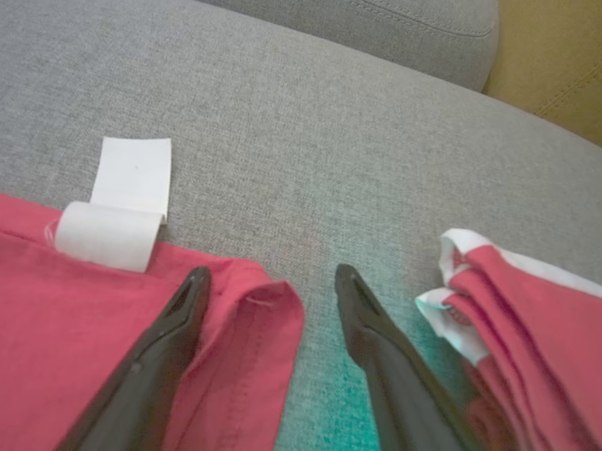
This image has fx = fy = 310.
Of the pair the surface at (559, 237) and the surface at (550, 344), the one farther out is the surface at (559, 237).
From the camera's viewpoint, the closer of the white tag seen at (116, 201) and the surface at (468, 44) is the white tag seen at (116, 201).
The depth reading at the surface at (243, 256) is 10.7cm.
